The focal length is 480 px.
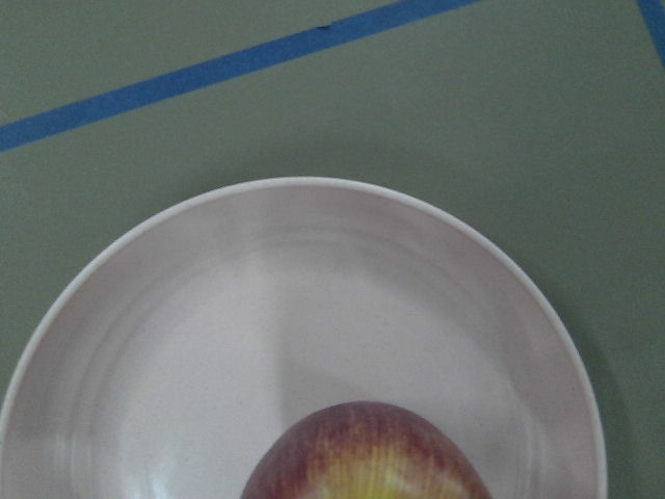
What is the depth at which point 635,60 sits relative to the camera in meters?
0.195

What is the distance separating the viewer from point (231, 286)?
0.179m

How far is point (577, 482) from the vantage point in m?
0.165

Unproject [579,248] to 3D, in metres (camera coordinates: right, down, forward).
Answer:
(0.097, -0.001, 0.190)

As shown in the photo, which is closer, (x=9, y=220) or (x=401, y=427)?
(x=401, y=427)

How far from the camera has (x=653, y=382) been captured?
18.7cm

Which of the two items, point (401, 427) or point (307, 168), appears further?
point (307, 168)

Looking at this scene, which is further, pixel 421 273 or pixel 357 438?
pixel 421 273

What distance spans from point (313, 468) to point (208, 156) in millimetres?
119

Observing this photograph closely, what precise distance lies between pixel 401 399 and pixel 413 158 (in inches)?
3.64

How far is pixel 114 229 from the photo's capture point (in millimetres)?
185

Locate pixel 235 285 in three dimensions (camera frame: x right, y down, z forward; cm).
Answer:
(-3.6, 1.3, 17.9)

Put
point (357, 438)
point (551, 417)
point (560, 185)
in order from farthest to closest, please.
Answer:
point (560, 185) → point (551, 417) → point (357, 438)

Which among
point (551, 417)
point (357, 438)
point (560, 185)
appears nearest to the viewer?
point (357, 438)

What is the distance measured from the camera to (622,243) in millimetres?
190

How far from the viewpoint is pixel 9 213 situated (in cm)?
18.4

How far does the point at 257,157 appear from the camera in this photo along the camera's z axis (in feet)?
0.618

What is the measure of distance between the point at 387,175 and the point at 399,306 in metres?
0.051

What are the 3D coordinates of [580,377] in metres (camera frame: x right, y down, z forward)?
(0.084, 0.043, 0.164)

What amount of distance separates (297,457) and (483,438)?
0.075 metres

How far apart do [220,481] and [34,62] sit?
0.175m

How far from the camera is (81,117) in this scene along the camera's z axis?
0.187 meters

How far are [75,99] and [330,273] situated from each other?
0.395 feet
